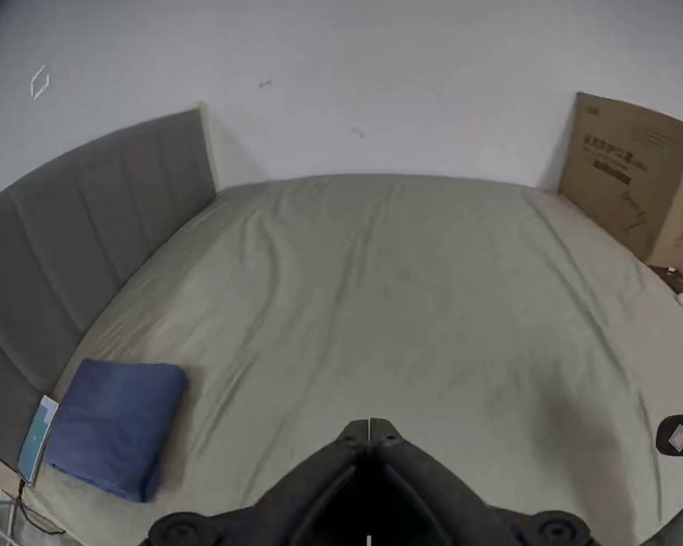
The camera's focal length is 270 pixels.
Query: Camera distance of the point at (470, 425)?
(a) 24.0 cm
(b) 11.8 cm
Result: a
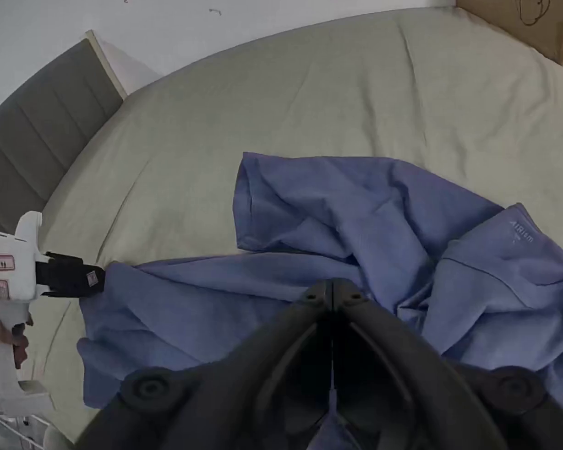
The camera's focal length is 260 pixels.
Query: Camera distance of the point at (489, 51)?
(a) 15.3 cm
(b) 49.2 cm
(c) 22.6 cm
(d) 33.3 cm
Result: d
